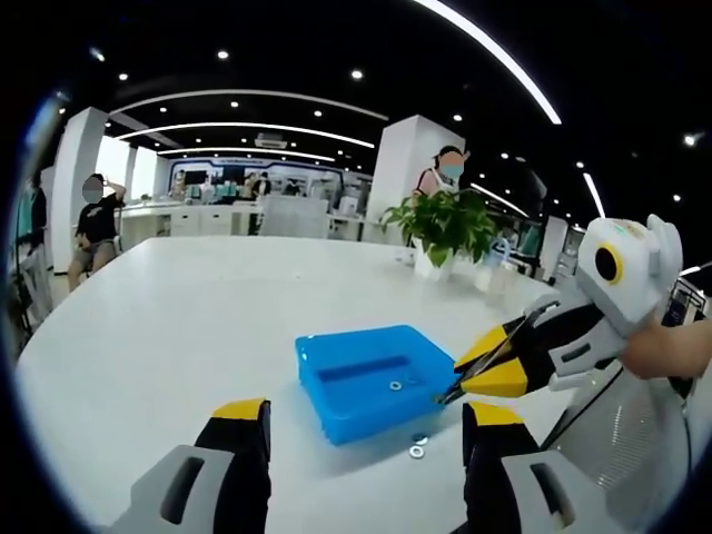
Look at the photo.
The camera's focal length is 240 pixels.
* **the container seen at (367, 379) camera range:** 11.2 inches
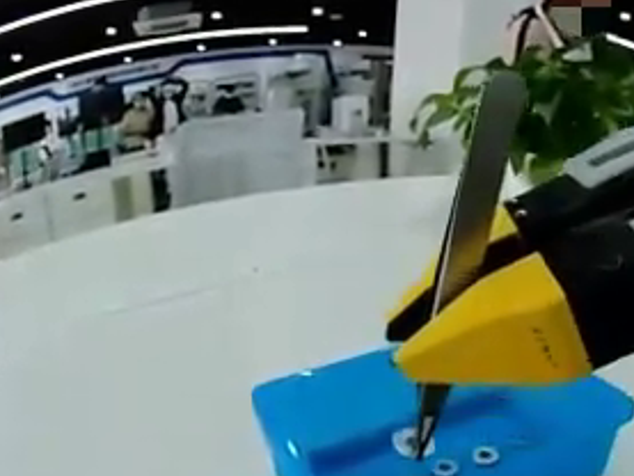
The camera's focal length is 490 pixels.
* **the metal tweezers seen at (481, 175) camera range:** 4.1 inches
